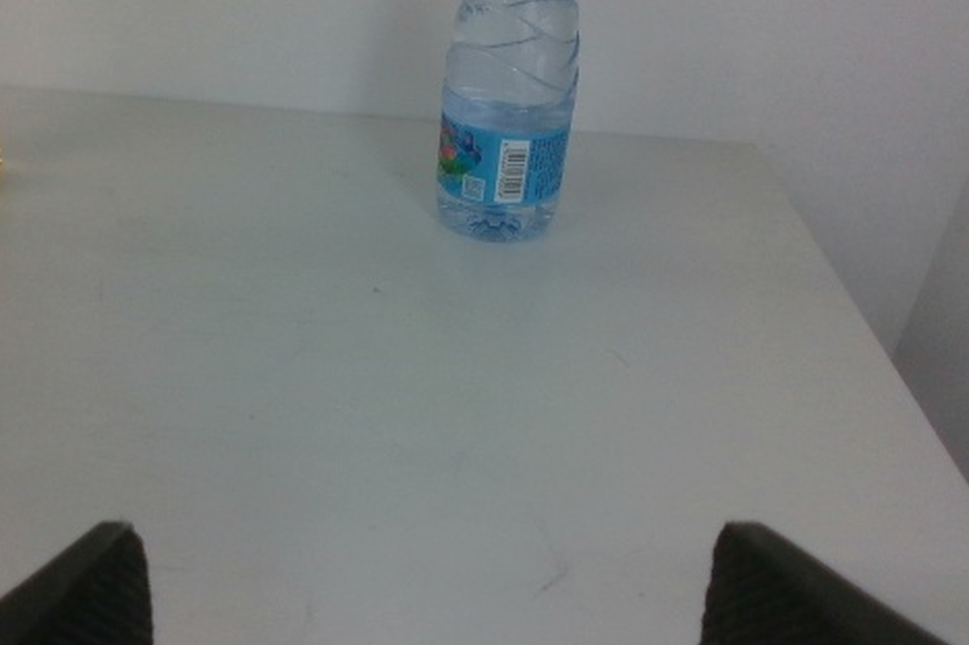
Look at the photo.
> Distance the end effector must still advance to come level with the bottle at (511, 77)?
35.5 cm
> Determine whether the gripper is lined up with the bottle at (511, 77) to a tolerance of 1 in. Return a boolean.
false
